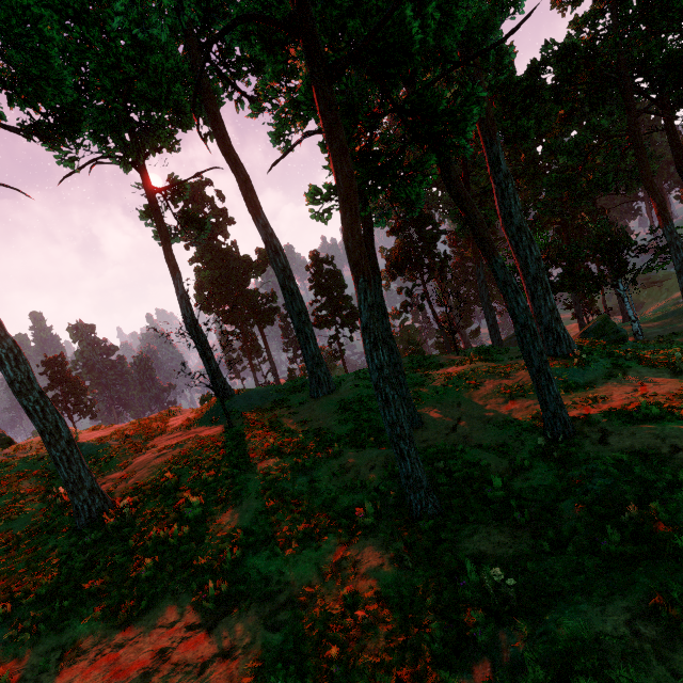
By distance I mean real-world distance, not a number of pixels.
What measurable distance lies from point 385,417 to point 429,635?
158 inches

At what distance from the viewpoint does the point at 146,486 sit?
12.4m

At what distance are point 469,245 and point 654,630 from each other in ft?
218

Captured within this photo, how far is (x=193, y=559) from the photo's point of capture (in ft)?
30.2

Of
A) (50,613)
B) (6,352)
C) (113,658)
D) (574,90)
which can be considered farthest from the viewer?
(574,90)

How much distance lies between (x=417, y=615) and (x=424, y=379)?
524 inches

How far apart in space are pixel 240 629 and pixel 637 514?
8.00 m

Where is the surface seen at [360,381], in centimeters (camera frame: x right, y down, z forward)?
(109, 234, 2000)

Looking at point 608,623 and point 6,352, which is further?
point 6,352

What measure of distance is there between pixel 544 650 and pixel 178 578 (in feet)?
26.9

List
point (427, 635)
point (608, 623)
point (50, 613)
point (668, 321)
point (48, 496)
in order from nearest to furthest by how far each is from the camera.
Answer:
point (608, 623) < point (427, 635) < point (50, 613) < point (48, 496) < point (668, 321)

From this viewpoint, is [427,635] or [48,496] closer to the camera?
[427,635]

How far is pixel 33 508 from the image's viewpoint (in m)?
12.7

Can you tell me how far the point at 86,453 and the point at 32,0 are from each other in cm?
1687

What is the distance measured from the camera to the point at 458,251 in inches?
2657

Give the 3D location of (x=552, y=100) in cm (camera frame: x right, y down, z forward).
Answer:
(1645, -1878, 2666)

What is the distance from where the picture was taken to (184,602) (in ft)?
26.8

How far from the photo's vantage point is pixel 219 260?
5722 cm

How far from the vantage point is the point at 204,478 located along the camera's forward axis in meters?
12.0

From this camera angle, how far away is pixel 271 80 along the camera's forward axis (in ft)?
38.9

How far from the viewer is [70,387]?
206 ft

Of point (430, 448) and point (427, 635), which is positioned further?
point (430, 448)

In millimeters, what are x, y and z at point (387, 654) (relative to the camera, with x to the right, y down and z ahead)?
(785, 5295, 5773)
